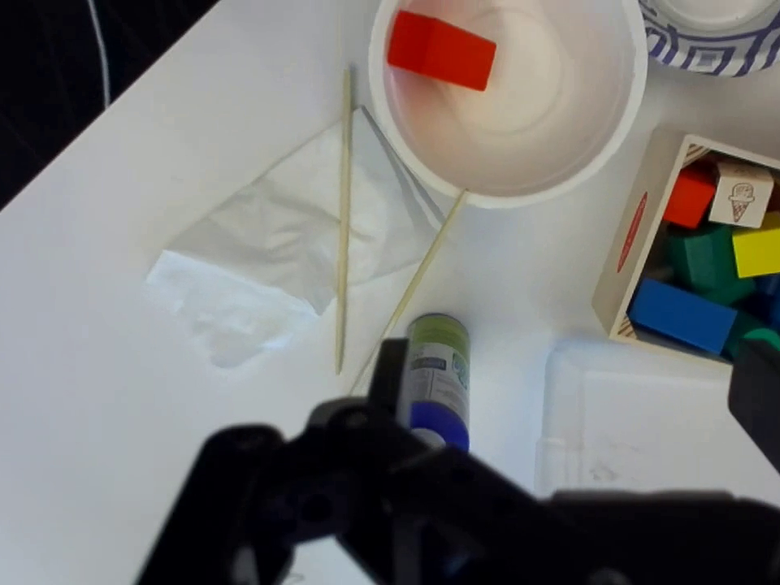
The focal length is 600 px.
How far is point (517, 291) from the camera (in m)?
0.430
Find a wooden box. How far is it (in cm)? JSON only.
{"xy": [613, 284], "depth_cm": 39.2}
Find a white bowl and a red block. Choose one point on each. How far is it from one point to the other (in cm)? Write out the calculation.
White bowl: pixel (606, 151), depth ≈ 34.5 cm
Red block: pixel (444, 53), depth ≈ 32.7 cm
Difference across the image ≈ 10.6 cm
Depth difference = 34.5 − 32.7 = 1.8 cm
Straight-line distance = √(difference across the image² + depth difference²) = √(10.6² + 1.8²) = 10.8 cm
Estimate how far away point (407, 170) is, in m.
0.396
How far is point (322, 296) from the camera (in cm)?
40.6
